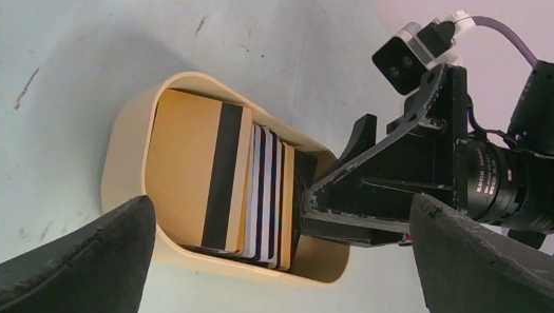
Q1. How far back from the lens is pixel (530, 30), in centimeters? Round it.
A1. That's 59 centimeters.

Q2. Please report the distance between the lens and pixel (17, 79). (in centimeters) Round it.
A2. Roughly 22 centimeters.

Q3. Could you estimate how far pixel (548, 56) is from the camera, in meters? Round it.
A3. About 0.63 meters.

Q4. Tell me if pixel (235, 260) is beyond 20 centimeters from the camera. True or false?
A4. true

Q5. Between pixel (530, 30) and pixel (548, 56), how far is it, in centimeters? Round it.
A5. About 6 centimeters.

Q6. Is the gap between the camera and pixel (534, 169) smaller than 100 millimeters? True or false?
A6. false

